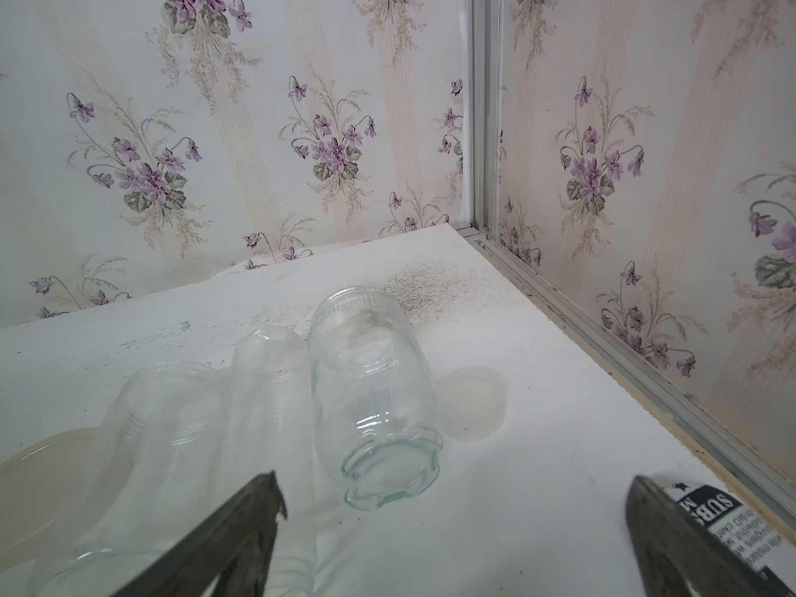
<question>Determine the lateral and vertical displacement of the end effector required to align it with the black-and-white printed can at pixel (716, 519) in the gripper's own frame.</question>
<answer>The gripper should go 13.0cm to the right and 7.6cm down.</answer>
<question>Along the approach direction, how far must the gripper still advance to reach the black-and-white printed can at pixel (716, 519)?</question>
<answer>Roughly 4.3cm.</answer>
